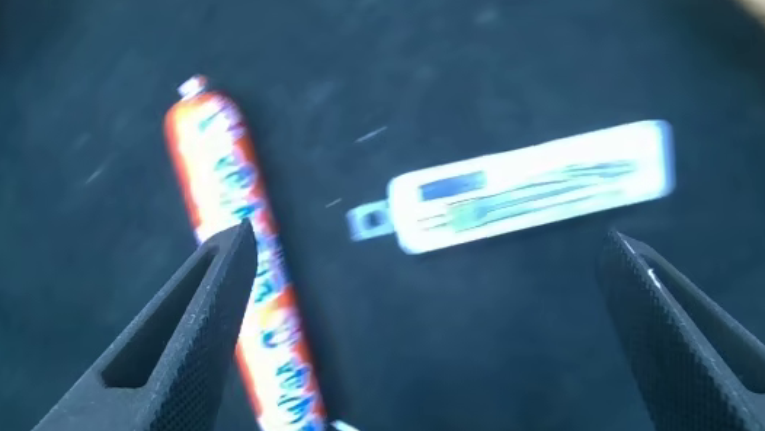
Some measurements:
Give me the range from the camera to the flat white packet at x=525, y=184. (Unit: inches) -> 8.5 in
Give me the range from the camera to the sausage at x=272, y=316. (Unit: inches) -> 8.0 in
Does the flat white packet at x=525, y=184 surpass 2 in in width? (yes/no) -> no
How far apart are the flat white packet at x=525, y=184 and the sausage at x=272, y=316 in real space, point to point (inches)? -> 5.0 in
What's the span of the flat white packet at x=525, y=184 along its longest direction (inches)? -> 5.5 in
